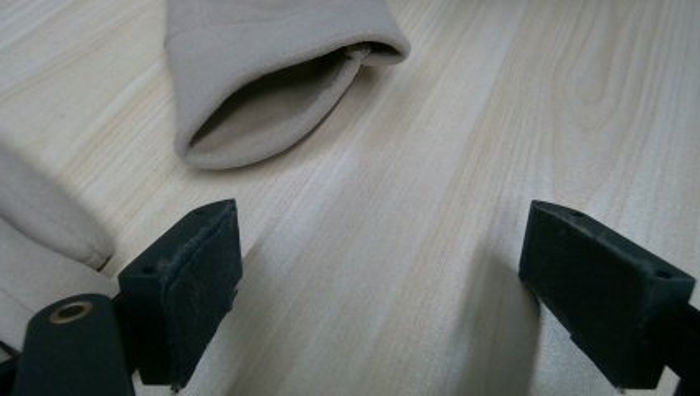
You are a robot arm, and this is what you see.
Prompt: is the spot at pixel x=228, y=37 behind the spot at pixel x=23, y=375 depth-wise
Return a boolean.
Response: True

Prompt: Between the spot at pixel x=603, y=228 and the spot at pixel x=241, y=47, how far is it, in centimeters? Roughly is fine. Answer in a sentence.
Response: Measured in 3D, the distance from the spot at pixel x=241, y=47 to the spot at pixel x=603, y=228 is 12 cm.

Prompt: Estimate depth: the spot at pixel x=241, y=47. [centimeters] Roughly is fine. Answer in a sentence.
Response: The estimated depth of the spot at pixel x=241, y=47 from the camera is 13 cm.

